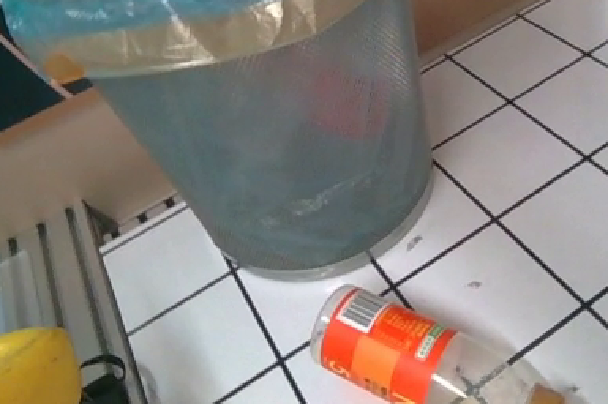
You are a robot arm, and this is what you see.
If the goal is to get the red-labelled bottle seen at 412,346 nearer the photo's vertical midline, should I tap its right or left side?

Right.

Which side border of the image, right or left, has less space between it and the red-labelled bottle seen at 412,346?

Right.

